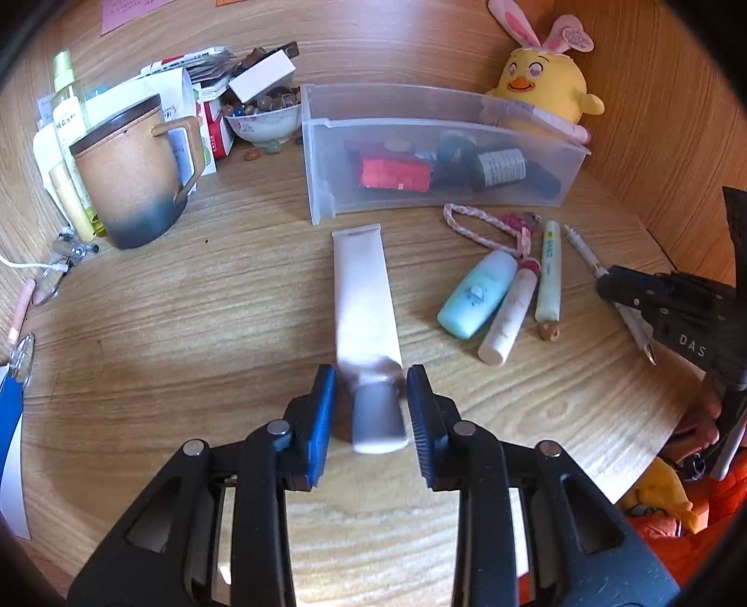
Moving a pointer leftward across the image, is the pale blue tube at (x=483, y=287) reached after the white tube at (x=369, y=359)?
=> no
Is pulling the white tube at (x=369, y=359) to the right in the photo a way to move it away from the pale blue tube at (x=483, y=287)?
=> no
